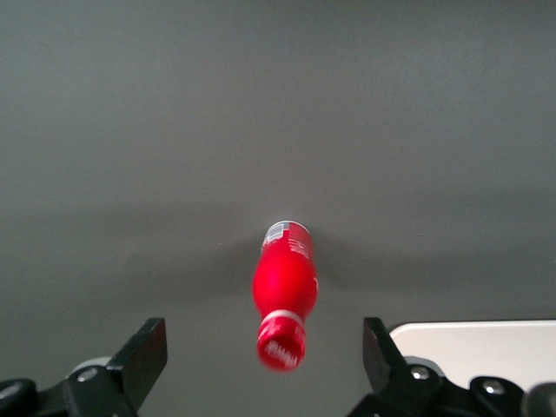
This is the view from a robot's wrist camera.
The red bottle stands 17.5 centimeters high.
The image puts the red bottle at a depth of 22.0 centimeters.
